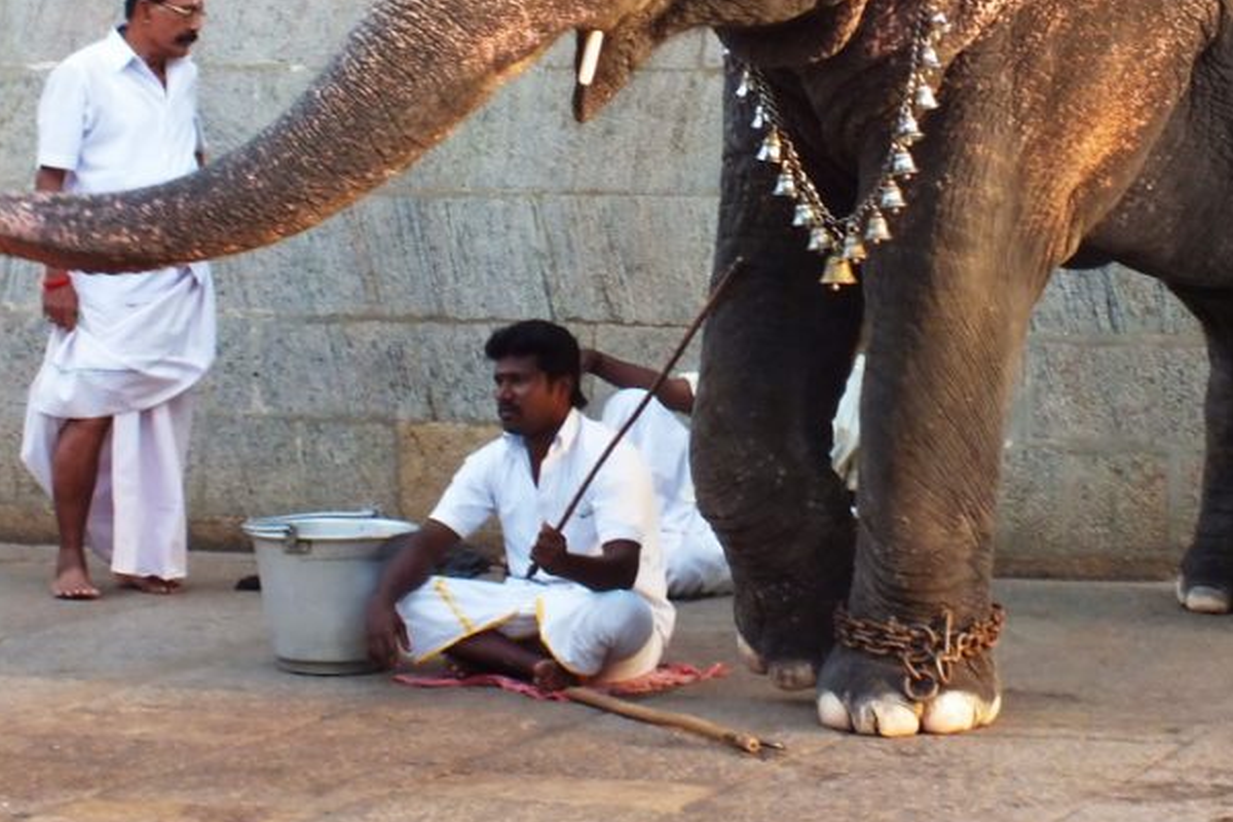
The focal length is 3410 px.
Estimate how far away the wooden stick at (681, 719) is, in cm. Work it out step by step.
Endpoints: (565, 689), (779, 754)
Real size: about 40.3 cm
Size in the image = sqrt((779 - 565)^2 + (754 - 689)^2) = 224 px
Depth = focal length * real size / size in the image = 3410 * 40.3 / 224 = 613.5 cm
